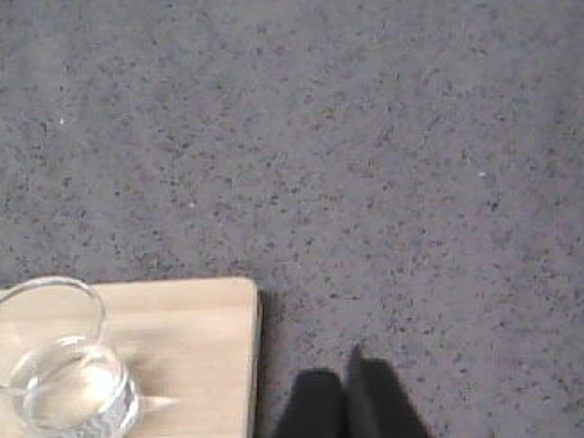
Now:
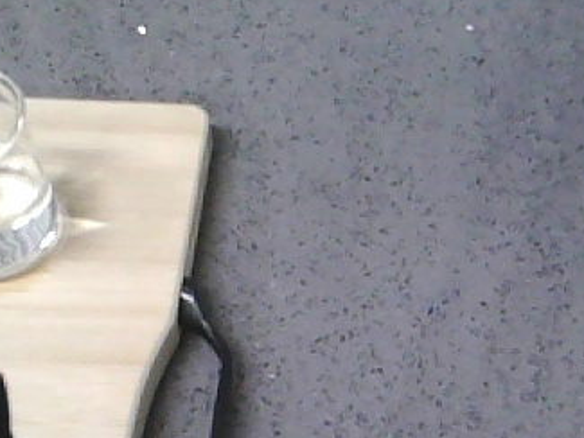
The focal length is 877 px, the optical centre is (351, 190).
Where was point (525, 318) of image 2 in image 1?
out of view
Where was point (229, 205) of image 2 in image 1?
[281, 367]
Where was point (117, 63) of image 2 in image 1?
[173, 239]
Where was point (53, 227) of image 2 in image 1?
[130, 407]
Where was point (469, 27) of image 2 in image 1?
[482, 173]
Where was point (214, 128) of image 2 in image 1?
[262, 293]
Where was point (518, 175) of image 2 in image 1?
[538, 314]
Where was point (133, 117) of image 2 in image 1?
[192, 295]
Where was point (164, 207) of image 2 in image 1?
[225, 379]
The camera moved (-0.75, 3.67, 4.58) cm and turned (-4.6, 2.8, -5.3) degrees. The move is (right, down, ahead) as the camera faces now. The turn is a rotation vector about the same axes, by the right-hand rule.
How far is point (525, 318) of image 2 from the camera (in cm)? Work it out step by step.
In image 1: out of view, so can't triangulate
Depth by eye ≈ 31.9 cm
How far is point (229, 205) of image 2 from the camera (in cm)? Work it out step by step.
In image 1: (281, 367)
Lens distortion: small
Corrected for the turn = (281, 367) rotated by (4.6, -2.8, 5.3) degrees = (226, 286)
Disparity in y = 286 - 205 = 81 px
Pixels from centre = 286 - 190 = 96 px
Depth = (focal length * move down - pixels from centre * move ahead) / disparity = (877 * 3.67 - 96 * 4.58) / 81 = (3218.59 - 439.68) / 81 = 2778.91 / 81 = 34.3 cm
